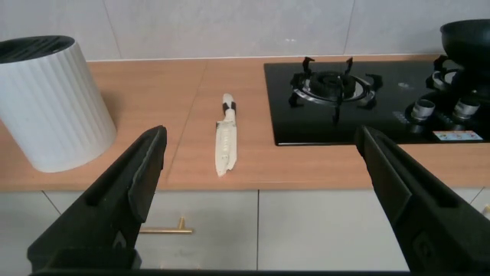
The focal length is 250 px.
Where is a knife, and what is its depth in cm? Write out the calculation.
Location: (227, 143)
Opposite edges: (216, 135), (236, 135)
Apparent size = 236 - 216 = 20 px
Actual size ≈ 3.8 cm
Depth = focal length * actual size / apparent size = 250 * 3.8 / 20 = 47.5 cm
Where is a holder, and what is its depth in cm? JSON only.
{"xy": [50, 100], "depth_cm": 38.5}
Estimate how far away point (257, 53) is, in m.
0.88
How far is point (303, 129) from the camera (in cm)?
50.7
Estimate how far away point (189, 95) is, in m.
0.63
